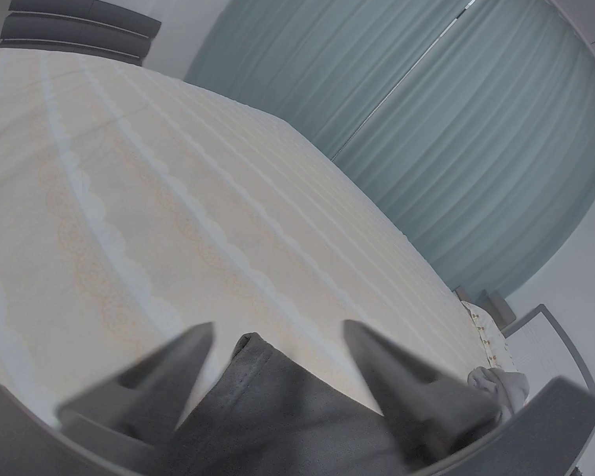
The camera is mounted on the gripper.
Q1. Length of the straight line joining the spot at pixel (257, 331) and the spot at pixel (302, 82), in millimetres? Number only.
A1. 1540

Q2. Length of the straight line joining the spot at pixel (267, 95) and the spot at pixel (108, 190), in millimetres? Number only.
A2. 1548

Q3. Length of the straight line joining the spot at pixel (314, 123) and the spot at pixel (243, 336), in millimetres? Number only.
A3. 1415

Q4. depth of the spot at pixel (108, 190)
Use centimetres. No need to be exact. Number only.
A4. 11

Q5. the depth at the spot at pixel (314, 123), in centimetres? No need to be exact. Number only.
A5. 125

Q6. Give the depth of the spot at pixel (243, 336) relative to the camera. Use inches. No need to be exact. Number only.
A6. 5

